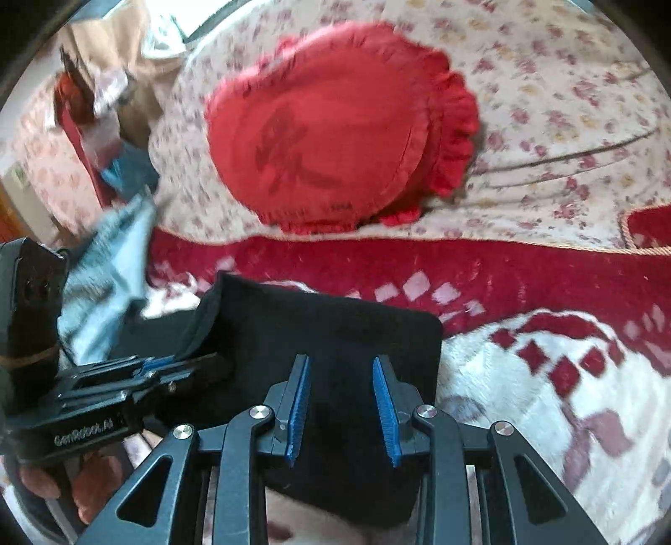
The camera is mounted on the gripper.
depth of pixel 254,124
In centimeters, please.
~28.1 cm

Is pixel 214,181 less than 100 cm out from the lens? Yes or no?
yes

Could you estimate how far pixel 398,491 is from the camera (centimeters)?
~11.5 cm

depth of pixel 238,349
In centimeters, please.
~16.5 cm

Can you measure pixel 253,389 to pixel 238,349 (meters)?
~0.029 m

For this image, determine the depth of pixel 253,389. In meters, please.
~0.153 m

